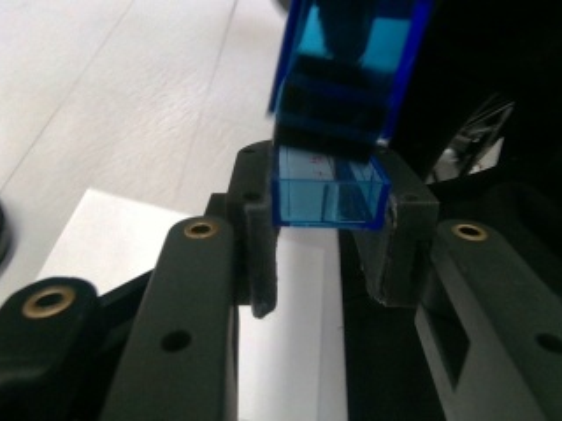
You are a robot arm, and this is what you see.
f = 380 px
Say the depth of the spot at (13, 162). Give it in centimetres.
roughly 22.5 centimetres

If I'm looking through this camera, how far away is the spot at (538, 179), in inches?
roughly 12.4 inches

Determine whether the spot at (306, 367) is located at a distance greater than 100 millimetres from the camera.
yep

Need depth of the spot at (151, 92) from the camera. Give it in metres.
roughly 0.296 metres

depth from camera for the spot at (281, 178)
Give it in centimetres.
roughly 8.8 centimetres

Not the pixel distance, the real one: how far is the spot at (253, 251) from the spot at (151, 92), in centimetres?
roughly 25.2 centimetres

